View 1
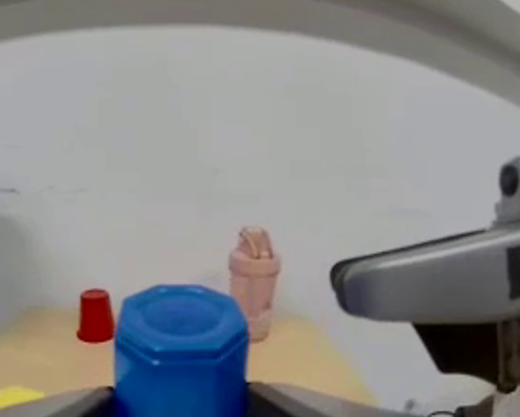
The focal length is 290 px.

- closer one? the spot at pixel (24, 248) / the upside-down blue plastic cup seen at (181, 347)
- The upside-down blue plastic cup seen at (181, 347).
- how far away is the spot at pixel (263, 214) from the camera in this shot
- 23.3 inches.
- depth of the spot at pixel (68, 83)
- 19.0 inches.
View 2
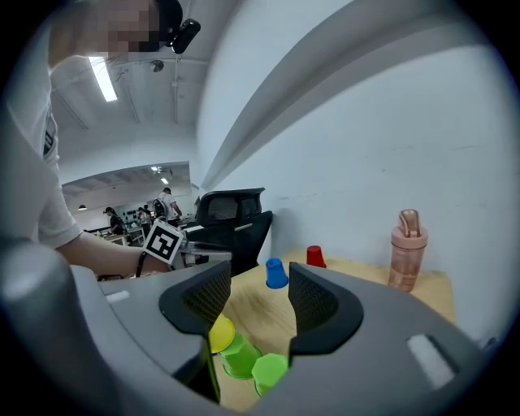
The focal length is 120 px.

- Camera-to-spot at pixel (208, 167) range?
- 54.4 inches.
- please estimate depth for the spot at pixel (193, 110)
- 79.3 inches.
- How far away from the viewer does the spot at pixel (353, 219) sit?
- 14.3 inches.
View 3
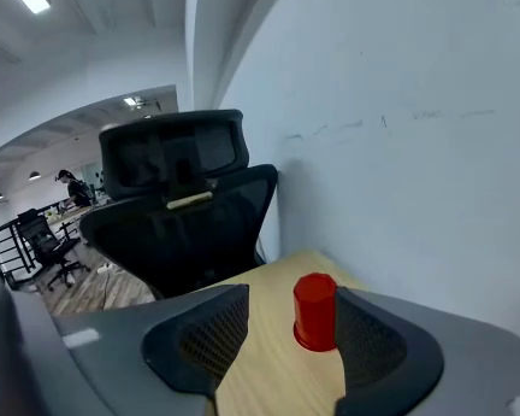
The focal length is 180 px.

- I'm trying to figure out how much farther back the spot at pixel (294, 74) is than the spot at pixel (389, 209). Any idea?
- 4.5 inches.
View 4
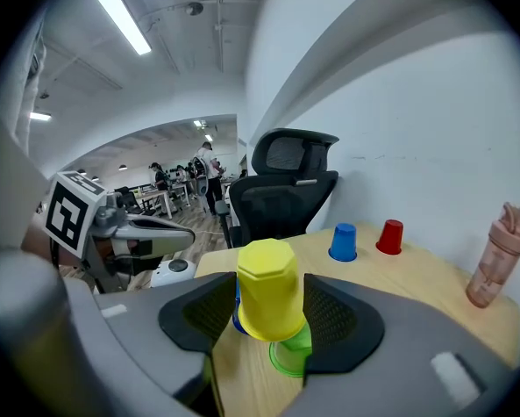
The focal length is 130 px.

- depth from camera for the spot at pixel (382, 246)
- 10.1 inches.
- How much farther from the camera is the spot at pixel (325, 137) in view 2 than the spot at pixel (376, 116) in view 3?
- 8.4 inches.
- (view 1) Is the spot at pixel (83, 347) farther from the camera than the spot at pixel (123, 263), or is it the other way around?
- The spot at pixel (123, 263).
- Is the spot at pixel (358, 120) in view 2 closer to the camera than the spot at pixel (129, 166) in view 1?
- Yes.
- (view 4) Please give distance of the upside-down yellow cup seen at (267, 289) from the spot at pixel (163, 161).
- 231.6 inches.
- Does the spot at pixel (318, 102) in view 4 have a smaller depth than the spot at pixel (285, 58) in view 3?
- No.
